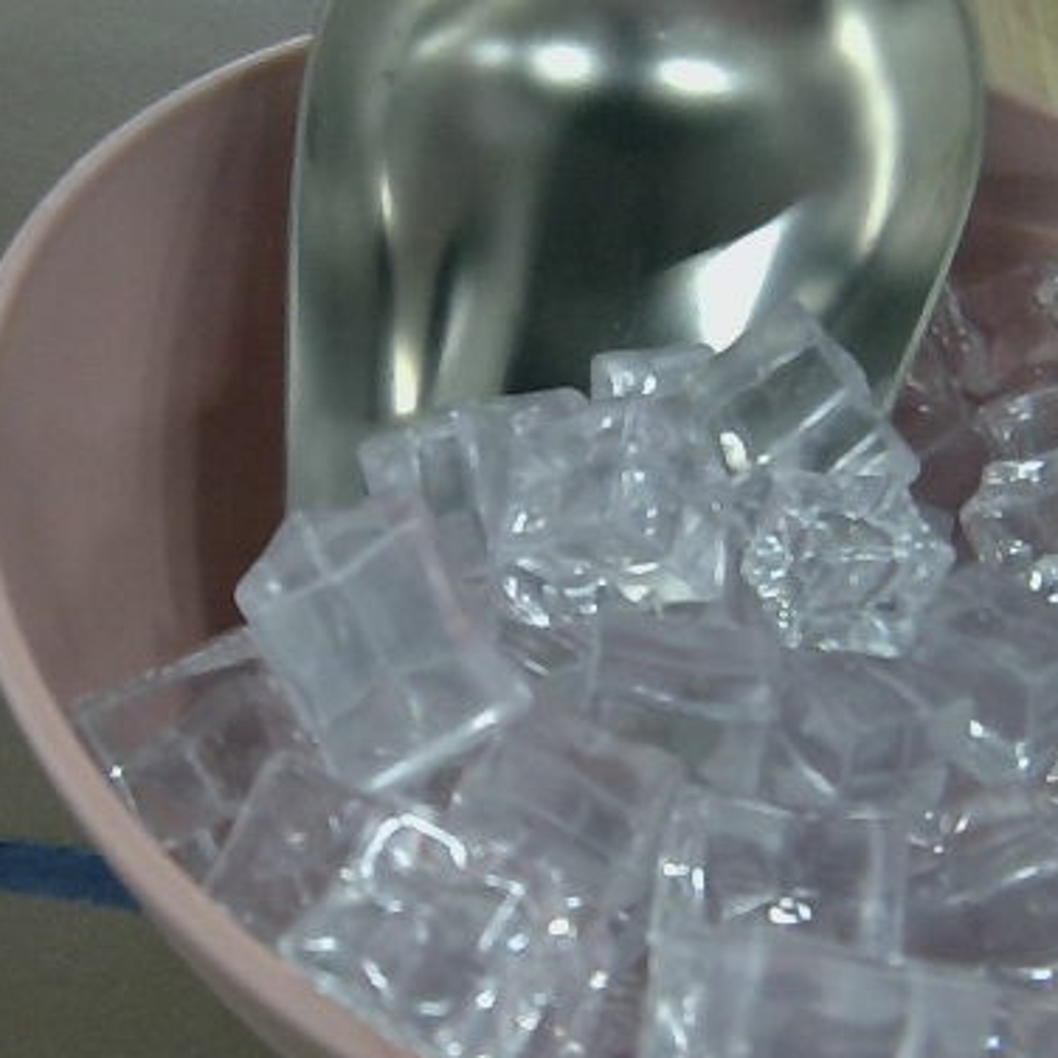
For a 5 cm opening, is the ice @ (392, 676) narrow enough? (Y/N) Y
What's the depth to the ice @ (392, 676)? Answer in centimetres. 14.4 cm
